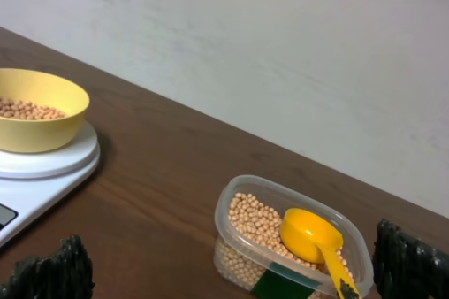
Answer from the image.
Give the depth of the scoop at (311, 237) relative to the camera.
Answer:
Approximately 289 millimeters
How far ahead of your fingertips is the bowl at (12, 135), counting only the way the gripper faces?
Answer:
Approximately 169 millimeters
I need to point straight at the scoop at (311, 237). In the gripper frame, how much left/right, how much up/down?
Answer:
Right by 88 millimeters, down by 122 millimeters
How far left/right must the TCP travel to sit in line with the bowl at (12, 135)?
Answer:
Left by 192 millimeters
